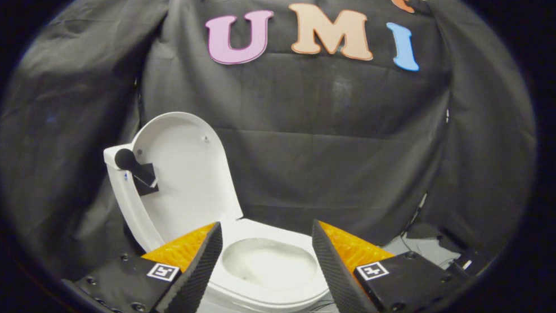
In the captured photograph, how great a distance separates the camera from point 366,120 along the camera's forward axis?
69.3 cm

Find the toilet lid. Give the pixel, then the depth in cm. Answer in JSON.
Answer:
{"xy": [187, 175], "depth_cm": 47.7}

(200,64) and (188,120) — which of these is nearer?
(188,120)

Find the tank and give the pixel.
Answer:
(125,198)

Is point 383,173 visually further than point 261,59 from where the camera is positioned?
Yes

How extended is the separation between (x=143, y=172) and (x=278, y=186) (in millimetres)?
556

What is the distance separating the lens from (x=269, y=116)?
70.6 centimetres

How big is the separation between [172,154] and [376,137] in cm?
76.2

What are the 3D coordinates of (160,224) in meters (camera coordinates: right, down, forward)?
(-0.291, 0.197, 0.363)

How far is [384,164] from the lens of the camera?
2.437 ft

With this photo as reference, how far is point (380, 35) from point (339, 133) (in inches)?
22.38

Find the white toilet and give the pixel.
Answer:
(268, 282)

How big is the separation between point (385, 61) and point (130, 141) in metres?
1.173

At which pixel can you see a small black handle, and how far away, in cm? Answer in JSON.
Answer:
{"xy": [135, 167], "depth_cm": 28.2}

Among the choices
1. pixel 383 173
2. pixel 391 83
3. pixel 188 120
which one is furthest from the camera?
pixel 383 173

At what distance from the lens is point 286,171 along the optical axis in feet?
2.486

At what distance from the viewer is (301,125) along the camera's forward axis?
0.711 m

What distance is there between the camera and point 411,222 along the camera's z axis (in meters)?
0.836

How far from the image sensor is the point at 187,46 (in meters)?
0.624

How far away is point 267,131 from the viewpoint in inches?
28.33

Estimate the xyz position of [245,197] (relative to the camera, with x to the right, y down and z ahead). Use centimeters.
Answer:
(-14.6, 20.9, 79.6)
